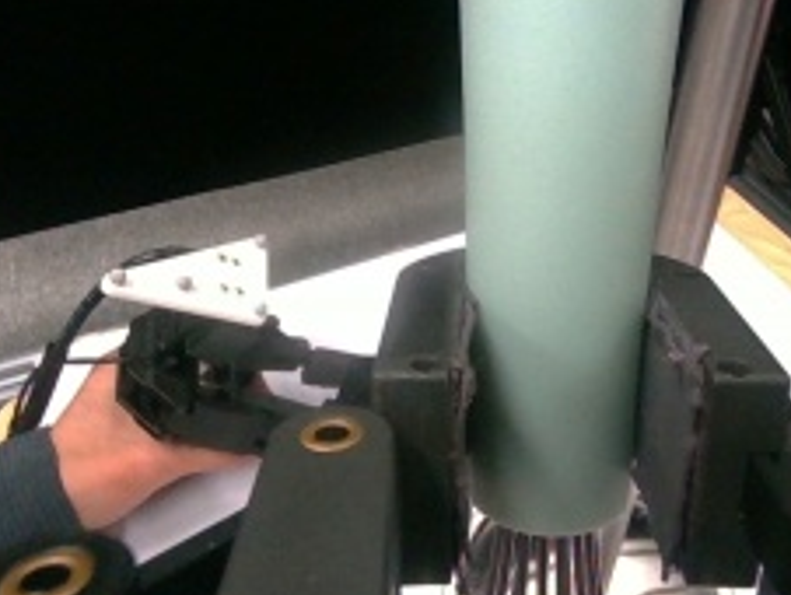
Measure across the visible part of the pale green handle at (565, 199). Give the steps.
True span ~ 2.1 cm
Edge pixels: (470, 199), (656, 199)
Span in the image = 656 - 470 = 186 px
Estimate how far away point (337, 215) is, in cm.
146.9
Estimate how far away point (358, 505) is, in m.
0.063
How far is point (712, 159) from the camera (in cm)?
19.0
